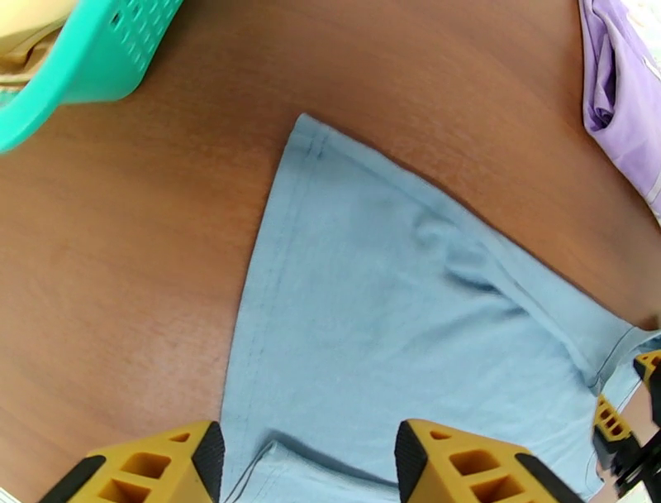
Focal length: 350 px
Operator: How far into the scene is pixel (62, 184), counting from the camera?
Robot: 15.4 centimetres
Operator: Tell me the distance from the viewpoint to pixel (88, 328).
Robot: 17.0 centimetres
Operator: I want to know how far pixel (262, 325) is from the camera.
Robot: 17.9 centimetres
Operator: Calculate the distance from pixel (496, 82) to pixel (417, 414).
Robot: 21.3 centimetres
